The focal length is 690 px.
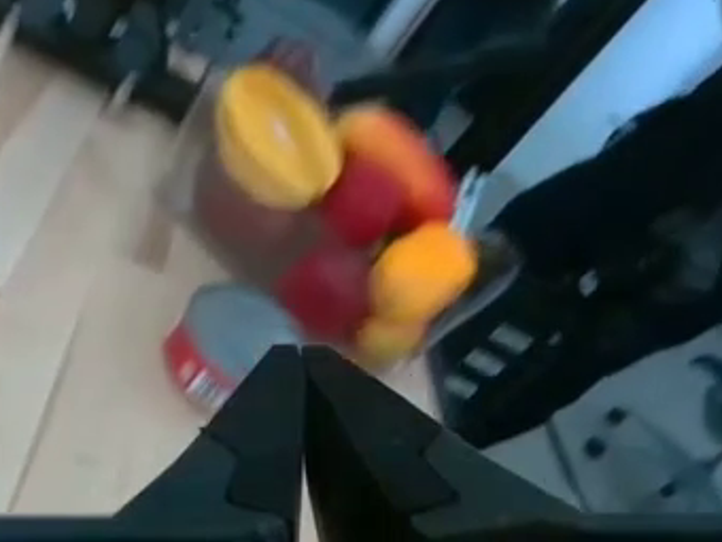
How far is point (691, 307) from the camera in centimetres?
76.4

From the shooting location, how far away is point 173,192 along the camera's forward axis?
0.507m

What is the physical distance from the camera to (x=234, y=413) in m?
0.079

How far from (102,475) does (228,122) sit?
234mm

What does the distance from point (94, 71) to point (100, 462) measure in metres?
0.378

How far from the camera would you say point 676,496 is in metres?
2.437

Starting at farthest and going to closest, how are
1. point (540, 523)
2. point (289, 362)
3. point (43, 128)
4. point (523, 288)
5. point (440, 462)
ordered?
point (523, 288), point (43, 128), point (289, 362), point (440, 462), point (540, 523)

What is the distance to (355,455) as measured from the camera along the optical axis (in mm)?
74

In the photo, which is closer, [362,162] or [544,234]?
[362,162]

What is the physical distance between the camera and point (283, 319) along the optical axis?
43.6 centimetres

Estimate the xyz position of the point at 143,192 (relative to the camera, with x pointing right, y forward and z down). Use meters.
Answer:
(-0.166, 0.504, -0.060)

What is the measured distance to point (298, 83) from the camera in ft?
1.618

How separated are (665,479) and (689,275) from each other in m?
1.993

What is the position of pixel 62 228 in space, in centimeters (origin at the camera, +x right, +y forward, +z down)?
(-19.1, 41.5, -2.7)

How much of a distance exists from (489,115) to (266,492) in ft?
2.071

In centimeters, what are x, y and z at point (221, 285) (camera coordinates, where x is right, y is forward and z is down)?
(-8.7, 41.9, 0.9)

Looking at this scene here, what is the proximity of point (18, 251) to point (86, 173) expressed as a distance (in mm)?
114

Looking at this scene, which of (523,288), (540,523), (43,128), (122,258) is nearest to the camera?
(540,523)

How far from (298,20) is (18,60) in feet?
9.944

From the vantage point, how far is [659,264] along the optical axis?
0.756 m

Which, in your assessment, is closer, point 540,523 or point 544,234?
point 540,523

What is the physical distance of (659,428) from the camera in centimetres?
264.0

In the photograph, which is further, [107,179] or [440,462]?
[107,179]
